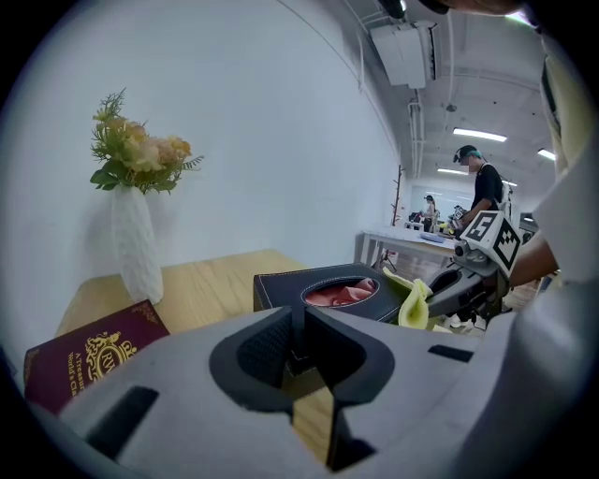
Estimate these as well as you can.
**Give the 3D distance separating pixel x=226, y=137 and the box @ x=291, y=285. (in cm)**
45 cm

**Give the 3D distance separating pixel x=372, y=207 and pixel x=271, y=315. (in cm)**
153 cm

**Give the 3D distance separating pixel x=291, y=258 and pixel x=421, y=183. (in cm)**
443 cm

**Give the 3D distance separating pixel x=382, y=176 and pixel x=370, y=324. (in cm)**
191 cm

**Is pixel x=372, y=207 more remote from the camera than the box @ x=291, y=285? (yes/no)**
yes

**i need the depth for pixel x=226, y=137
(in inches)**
13 in

